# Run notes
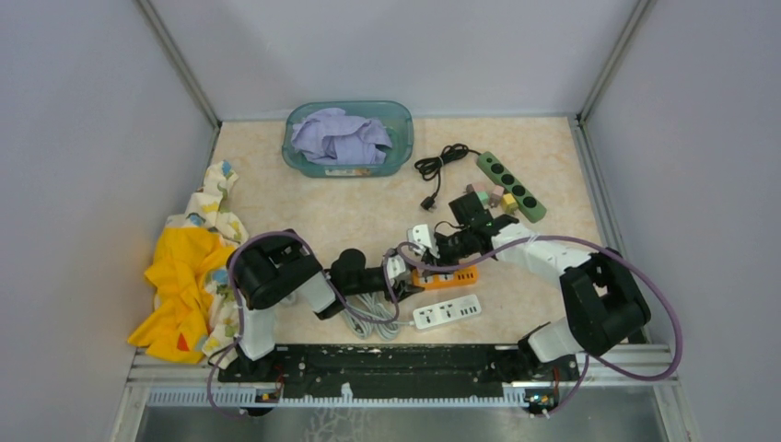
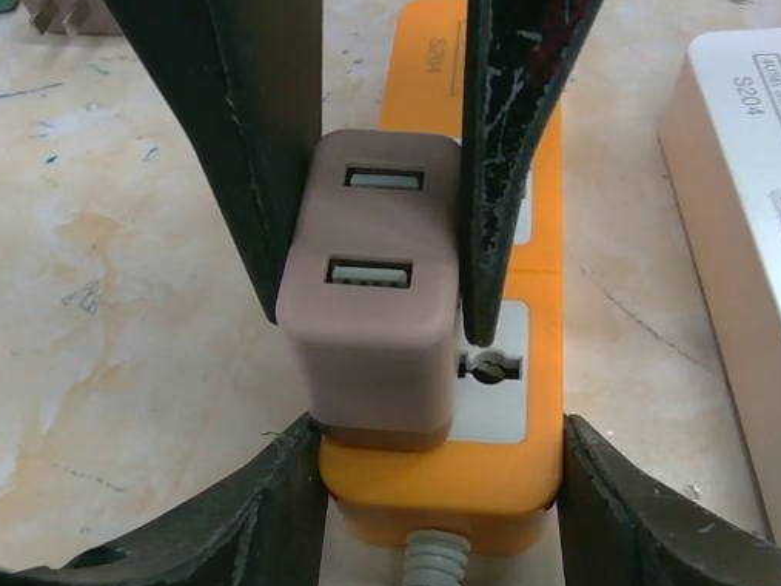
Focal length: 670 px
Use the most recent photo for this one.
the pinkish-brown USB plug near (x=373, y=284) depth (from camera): 0.097 m.
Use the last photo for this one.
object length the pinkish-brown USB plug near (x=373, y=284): 0.055 m.
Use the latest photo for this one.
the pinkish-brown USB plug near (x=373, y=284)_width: 0.025 m.
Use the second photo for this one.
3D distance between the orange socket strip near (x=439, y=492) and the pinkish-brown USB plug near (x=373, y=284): 0.047 m.
